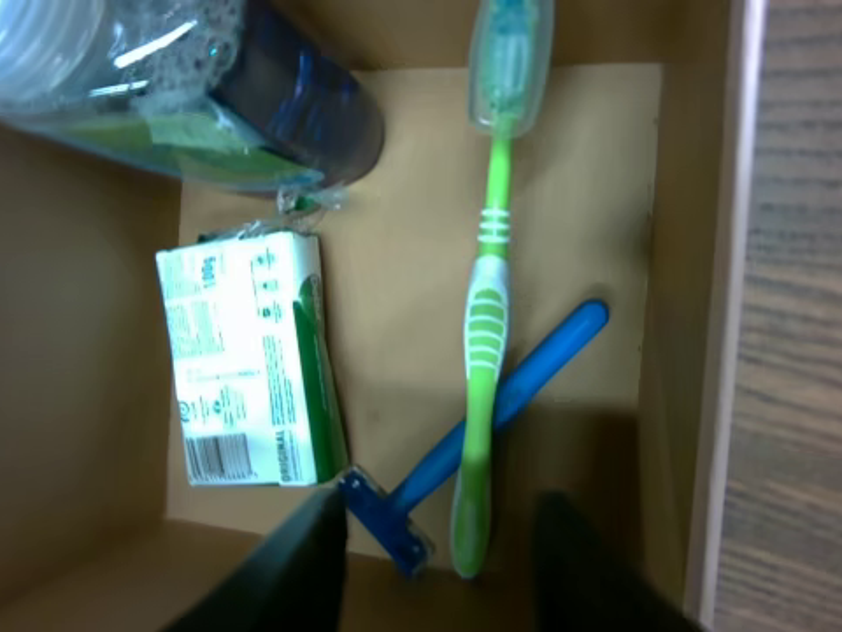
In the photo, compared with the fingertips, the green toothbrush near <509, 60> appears higher.
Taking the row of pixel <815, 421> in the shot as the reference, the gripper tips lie below it.
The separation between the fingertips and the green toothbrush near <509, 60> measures 102 millimetres.
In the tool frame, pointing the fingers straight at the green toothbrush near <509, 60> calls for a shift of 19 millimetres right and 70 millimetres up.
